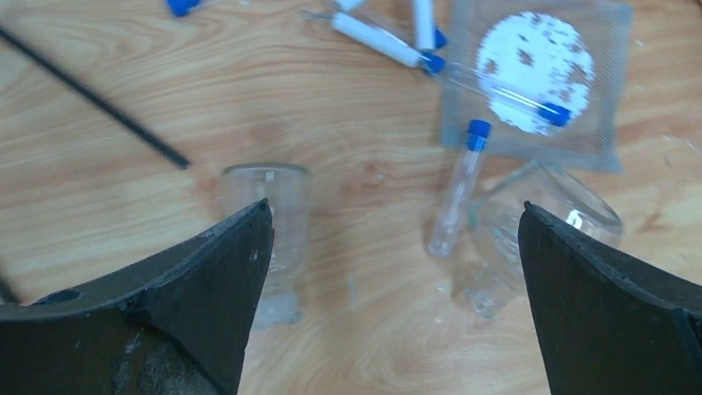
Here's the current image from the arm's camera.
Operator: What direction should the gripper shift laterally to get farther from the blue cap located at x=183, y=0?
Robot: Right
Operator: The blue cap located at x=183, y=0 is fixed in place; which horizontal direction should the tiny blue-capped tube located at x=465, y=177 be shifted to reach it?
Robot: Left
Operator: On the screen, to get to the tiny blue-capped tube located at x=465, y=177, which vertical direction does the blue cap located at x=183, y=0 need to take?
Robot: Down
